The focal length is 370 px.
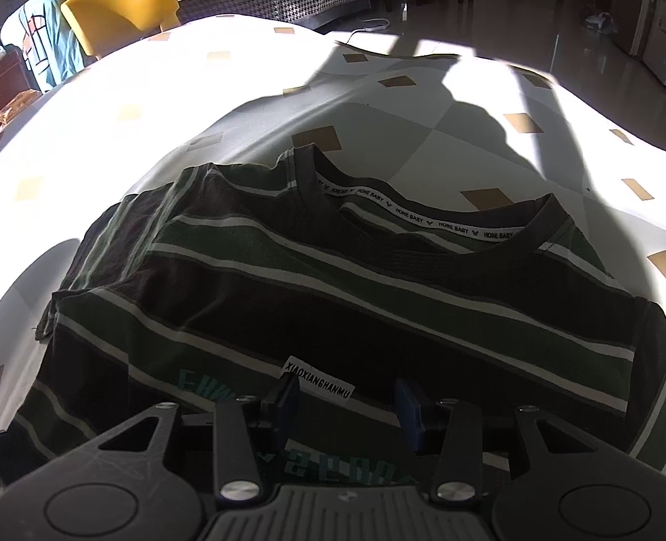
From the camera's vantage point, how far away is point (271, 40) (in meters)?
0.617

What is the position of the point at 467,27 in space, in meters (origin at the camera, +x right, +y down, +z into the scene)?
(0.726, -1.375, 1.626)

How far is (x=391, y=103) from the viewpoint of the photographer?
0.400 metres

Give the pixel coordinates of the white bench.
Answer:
(517, 191)

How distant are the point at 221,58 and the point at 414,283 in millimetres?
574

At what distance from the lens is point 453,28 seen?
157.9 centimetres

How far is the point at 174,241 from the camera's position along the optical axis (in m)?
0.240

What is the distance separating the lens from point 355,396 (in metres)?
0.171

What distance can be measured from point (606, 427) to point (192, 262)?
0.265m

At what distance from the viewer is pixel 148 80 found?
1.620 feet

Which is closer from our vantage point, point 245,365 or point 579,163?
point 245,365

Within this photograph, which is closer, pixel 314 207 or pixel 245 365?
pixel 245 365

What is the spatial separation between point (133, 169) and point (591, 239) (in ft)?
1.647

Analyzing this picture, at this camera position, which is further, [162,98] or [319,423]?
[162,98]

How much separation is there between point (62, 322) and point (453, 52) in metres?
1.635

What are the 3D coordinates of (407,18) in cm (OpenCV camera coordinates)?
(39.4, -141.9, 167.1)

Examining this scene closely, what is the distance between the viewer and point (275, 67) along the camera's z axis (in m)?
0.572

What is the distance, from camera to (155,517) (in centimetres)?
4.4
